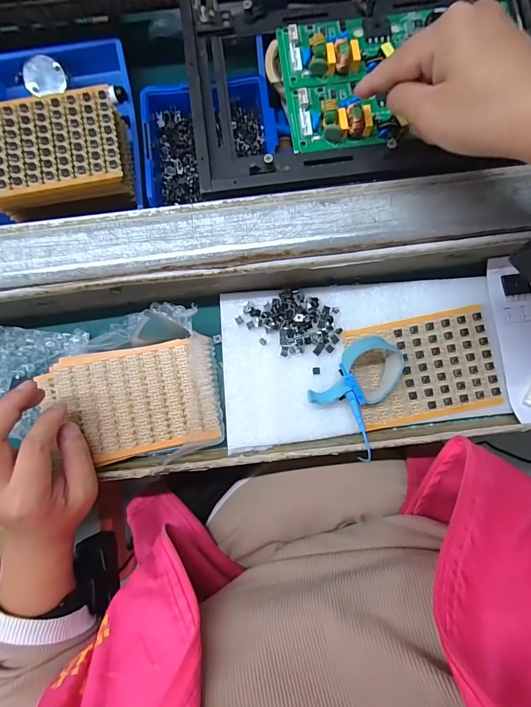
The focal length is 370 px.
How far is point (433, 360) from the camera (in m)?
0.311
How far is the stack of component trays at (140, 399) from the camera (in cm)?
31.1
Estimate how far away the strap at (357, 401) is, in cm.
29.8
